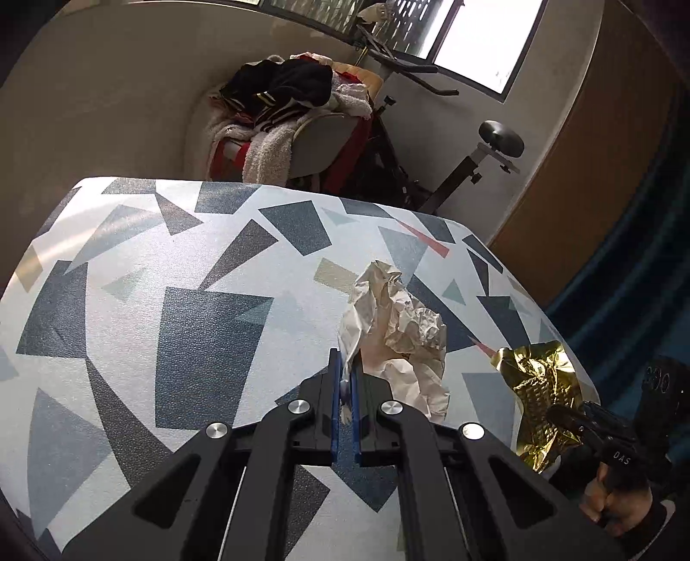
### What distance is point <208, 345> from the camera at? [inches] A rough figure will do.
8 inches

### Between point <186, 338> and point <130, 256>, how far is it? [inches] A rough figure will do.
6 inches

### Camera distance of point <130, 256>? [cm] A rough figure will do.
24 centimetres

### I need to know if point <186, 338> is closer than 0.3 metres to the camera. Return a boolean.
true

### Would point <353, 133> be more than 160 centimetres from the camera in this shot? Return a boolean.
false

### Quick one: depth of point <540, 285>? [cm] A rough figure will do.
65 centimetres

